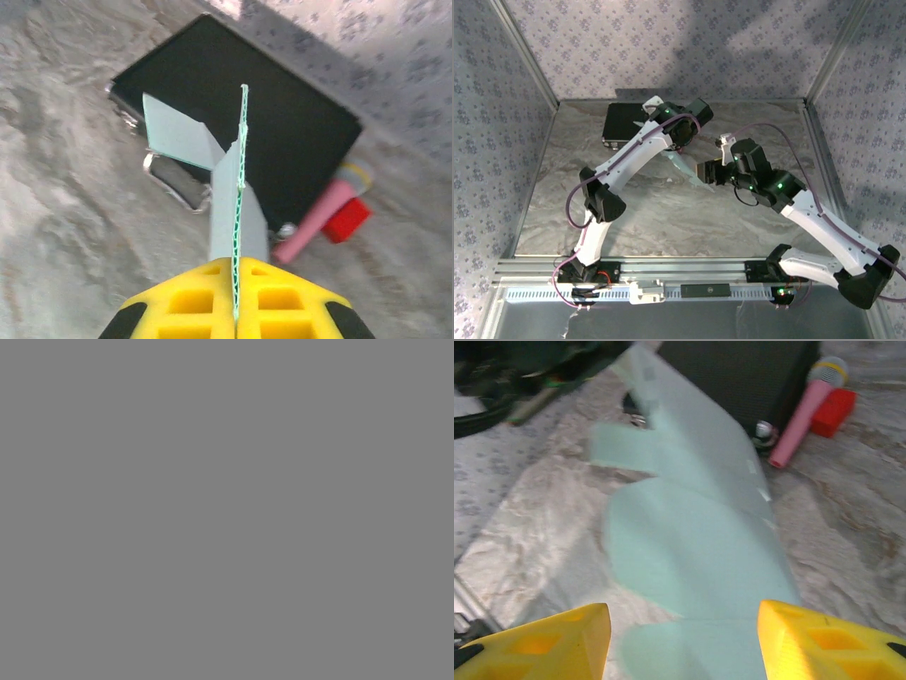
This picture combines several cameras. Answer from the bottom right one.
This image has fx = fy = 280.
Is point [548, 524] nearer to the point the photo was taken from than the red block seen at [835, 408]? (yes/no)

no

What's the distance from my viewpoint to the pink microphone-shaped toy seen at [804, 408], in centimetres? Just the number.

38.7

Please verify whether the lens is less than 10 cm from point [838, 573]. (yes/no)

no

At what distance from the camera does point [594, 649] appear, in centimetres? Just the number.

8.0

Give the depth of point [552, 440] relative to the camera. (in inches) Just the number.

26.3

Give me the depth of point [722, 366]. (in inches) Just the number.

17.4

